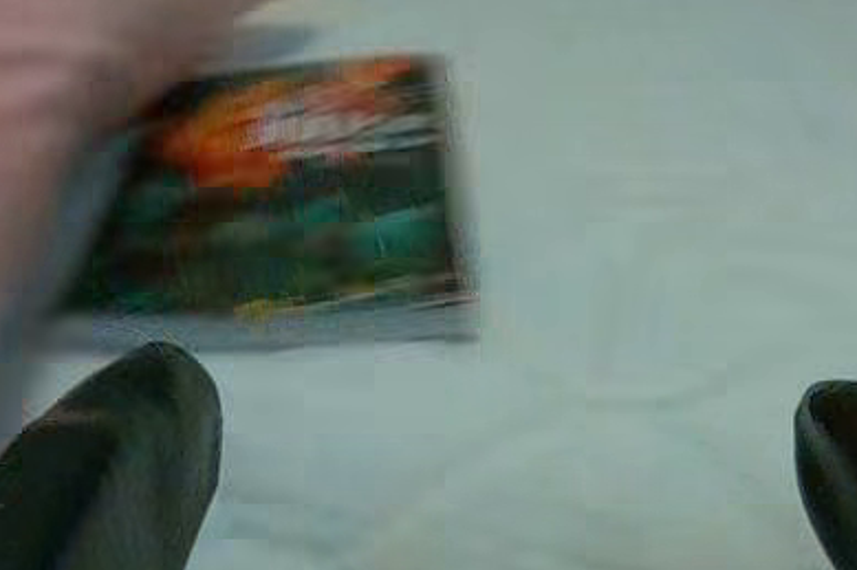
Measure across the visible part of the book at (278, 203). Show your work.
True span ≈ 15.6 cm
Edges: (101, 213), (457, 194)
Span in the image = √((457 - 101)² + (213 - 194)²) = 357 px
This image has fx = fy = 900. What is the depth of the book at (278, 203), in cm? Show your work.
Distance from the camera = focal length · true span / span in the image = 900 · 15.6 / 357 = 39.3 cm
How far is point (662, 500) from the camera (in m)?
0.302
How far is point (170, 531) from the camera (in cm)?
8.8
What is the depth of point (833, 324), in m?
0.351
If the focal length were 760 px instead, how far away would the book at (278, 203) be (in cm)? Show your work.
Distance from the camera = focal length · true span / span in the image = 760 · 15.6 / 357 = 33.2 cm
